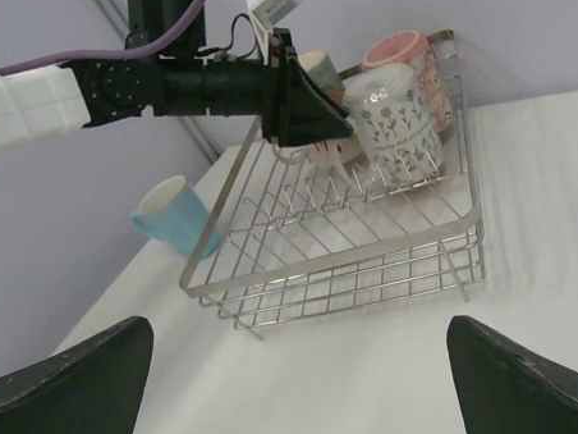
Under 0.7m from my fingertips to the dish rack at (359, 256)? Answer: Yes
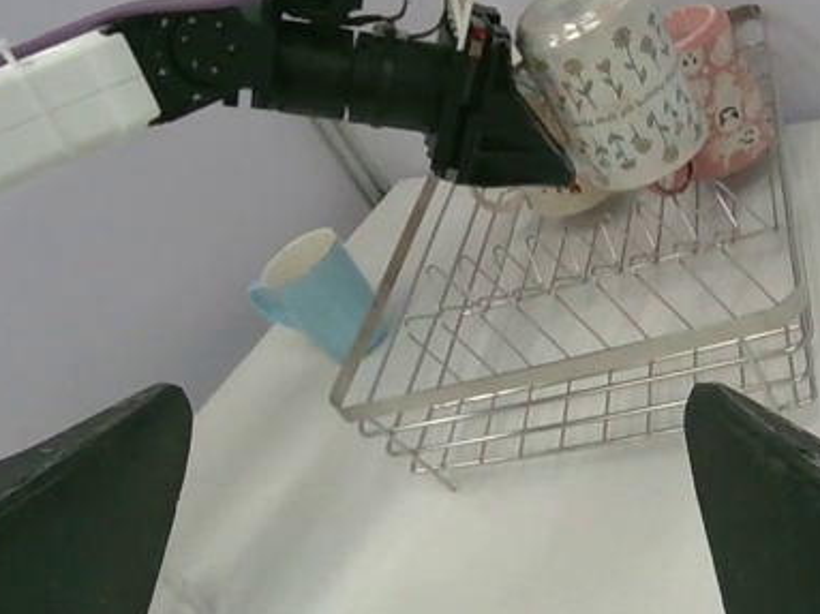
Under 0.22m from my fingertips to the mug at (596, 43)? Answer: No
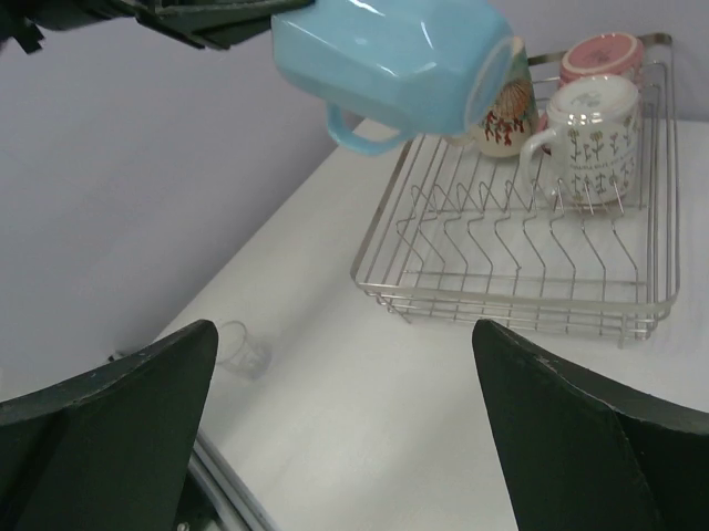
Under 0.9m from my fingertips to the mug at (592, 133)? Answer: Yes
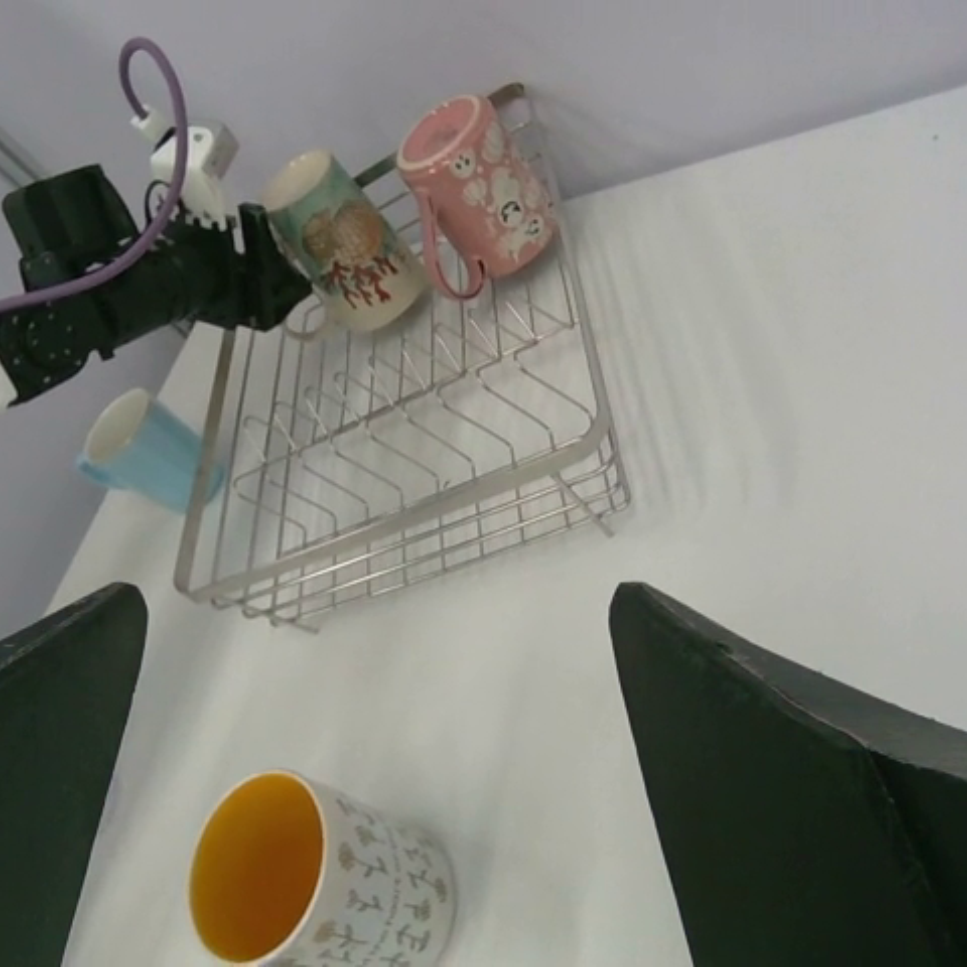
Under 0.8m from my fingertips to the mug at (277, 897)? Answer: Yes
